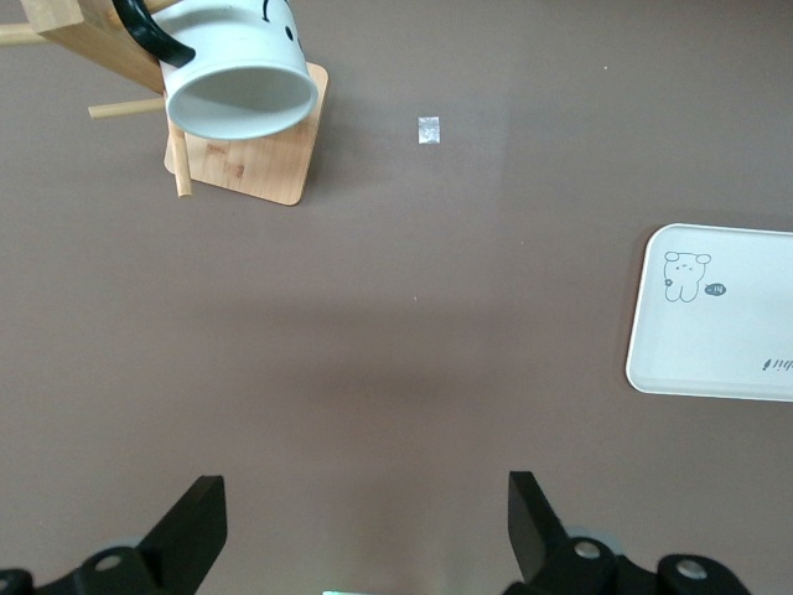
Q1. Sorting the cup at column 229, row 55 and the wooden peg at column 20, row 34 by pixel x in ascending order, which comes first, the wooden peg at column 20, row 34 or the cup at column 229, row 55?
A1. the wooden peg

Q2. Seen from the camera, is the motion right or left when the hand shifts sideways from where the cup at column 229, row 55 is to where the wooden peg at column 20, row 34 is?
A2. left

